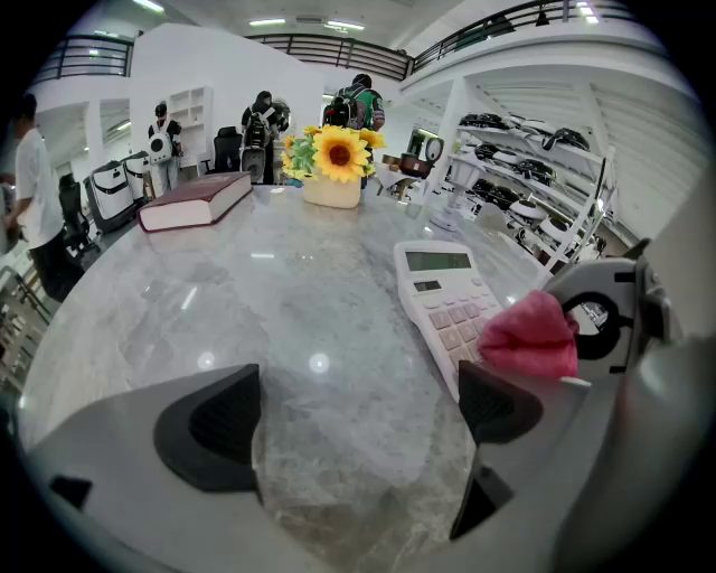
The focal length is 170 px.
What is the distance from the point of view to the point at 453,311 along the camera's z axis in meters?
0.135

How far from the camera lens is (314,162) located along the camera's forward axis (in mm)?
234

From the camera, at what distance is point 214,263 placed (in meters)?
0.151

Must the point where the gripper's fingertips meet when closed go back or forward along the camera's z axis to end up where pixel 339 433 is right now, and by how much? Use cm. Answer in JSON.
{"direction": "back", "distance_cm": 3.3}

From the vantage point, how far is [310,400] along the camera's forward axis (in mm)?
88

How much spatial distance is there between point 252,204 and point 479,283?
0.400 meters

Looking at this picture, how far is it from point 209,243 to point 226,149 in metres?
3.325

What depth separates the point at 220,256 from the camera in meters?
0.160

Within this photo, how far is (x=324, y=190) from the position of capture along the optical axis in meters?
0.299

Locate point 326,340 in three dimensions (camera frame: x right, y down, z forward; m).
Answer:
(-0.026, 0.042, 0.120)

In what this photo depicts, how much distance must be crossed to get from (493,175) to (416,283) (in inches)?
102.57

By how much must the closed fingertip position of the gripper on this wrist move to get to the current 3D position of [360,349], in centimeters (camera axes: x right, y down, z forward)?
(-0.8, -0.5, 1.0)

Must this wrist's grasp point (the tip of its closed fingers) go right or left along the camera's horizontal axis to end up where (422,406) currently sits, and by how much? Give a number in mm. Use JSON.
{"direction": "right", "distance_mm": 33}

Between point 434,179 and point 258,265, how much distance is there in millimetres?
2763

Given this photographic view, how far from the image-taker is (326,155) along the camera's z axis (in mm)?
239

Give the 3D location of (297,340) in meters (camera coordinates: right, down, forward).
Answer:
(-0.047, 0.041, 0.115)

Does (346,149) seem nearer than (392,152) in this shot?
Yes

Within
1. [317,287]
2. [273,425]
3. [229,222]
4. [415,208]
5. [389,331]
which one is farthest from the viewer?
[415,208]

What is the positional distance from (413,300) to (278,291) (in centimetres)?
11.8

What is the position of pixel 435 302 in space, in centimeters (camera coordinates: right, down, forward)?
(6.3, 1.6, 13.7)

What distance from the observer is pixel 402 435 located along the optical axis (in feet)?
0.262

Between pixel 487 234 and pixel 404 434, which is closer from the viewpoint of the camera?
pixel 404 434

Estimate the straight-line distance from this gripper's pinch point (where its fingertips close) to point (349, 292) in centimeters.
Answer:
7.0

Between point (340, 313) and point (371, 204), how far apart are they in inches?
13.41

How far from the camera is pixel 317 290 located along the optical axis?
0.506 feet

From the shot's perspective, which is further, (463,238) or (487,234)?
(487,234)

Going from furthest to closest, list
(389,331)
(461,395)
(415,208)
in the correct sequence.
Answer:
(415,208)
(389,331)
(461,395)
